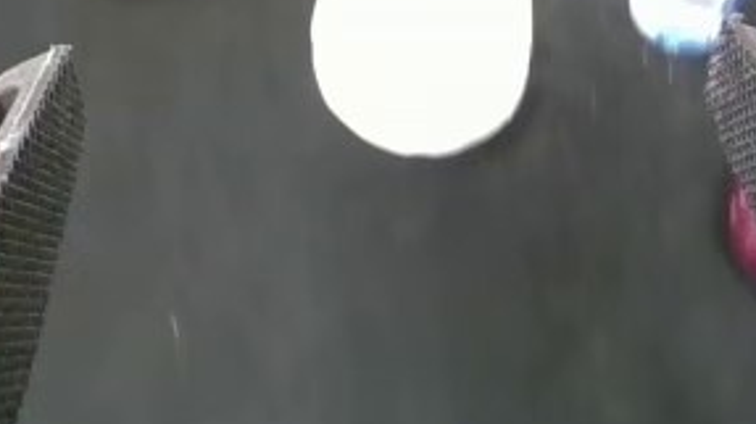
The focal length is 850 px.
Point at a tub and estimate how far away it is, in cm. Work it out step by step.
Location: (420, 38)
Edge pixels: (312, 40), (533, 40)
Size in pixels = 533 - 312 = 221 px
True size ~ 10.4 cm
Depth = focal length * true size / size in pixels = 850 * 10.4 / 221 = 40.0 cm
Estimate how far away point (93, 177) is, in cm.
39.5
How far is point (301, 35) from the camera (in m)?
0.43
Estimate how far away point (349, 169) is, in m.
0.39
